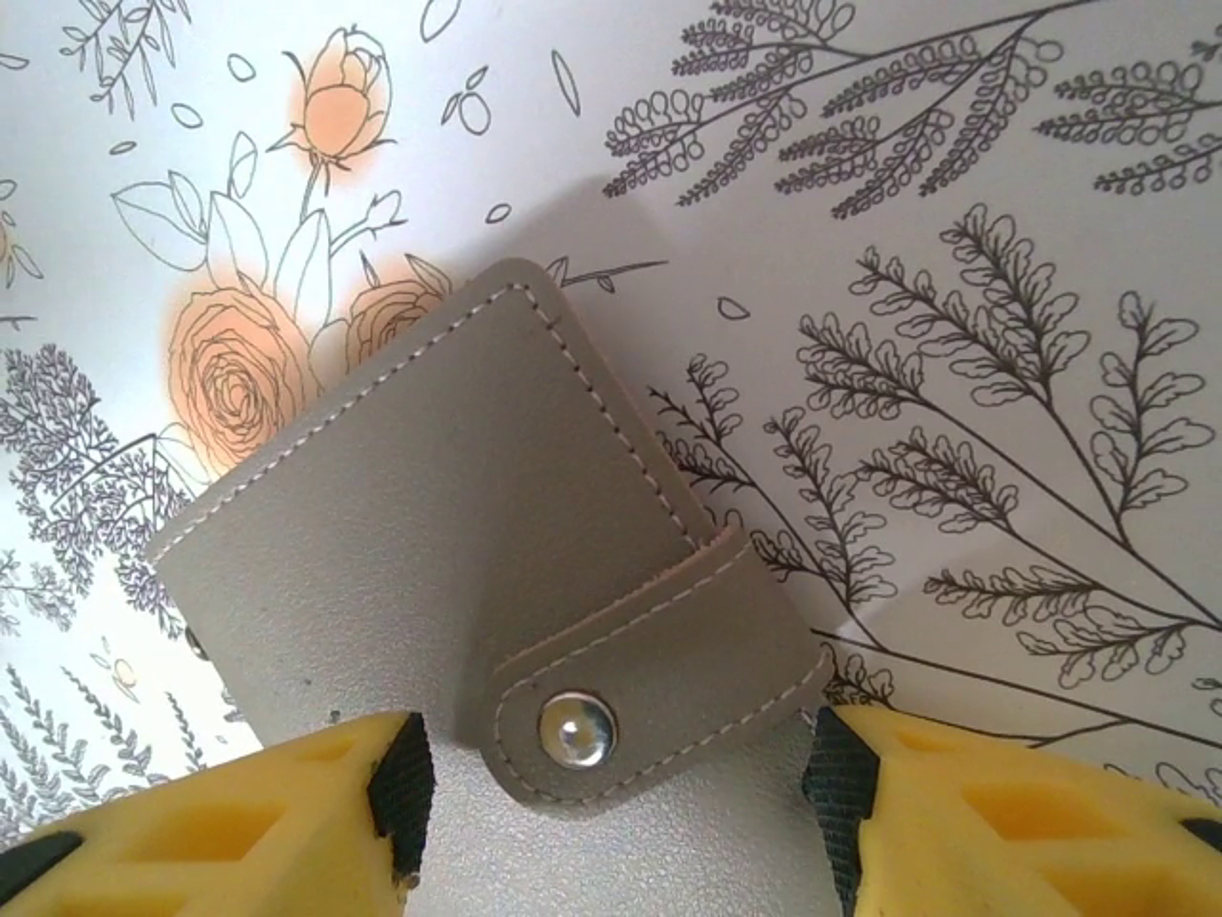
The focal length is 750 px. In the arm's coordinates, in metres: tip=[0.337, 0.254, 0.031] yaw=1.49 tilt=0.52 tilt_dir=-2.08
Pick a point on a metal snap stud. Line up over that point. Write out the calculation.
Metal snap stud: at (573, 726)
Spot straight below the gripper: (626, 742)
Gap right in the image ≈ -0.004 m
Gap up in the image ≈ 0.005 m
Image right, in the arm's axes = (cos(yaw), sin(yaw)) = (cos(1.49), sin(1.49)) = (0.081, 0.997)
Image up, in the arm's axes = (-sin(yaw), cos(yaw)) = (-0.997, 0.081)
Move = gap right × image right + gap up × image up = -0.004 × (0.081, 0.997) + 0.005 × (-0.997, 0.081) = (-0.005, -0.004) m
Target = tip + move = (0.337, 0.254) + (-0.005, -0.004) = (0.332, 0.250) m
Distance to move = √((-0.005)² + (-0.004)²) = 0.006 m
Lined up to begin with (within 0.02 m)? 0.006 < 0.02, so yes
